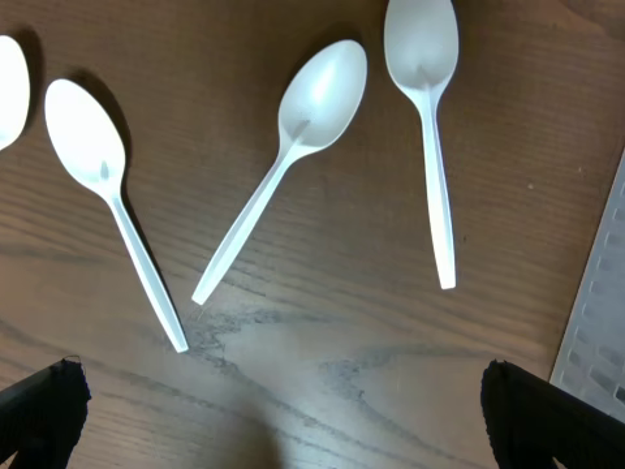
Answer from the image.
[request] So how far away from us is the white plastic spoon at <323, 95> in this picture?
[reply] approx. 22 cm
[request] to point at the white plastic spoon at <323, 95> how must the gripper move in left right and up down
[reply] 2 cm to the right; 4 cm up
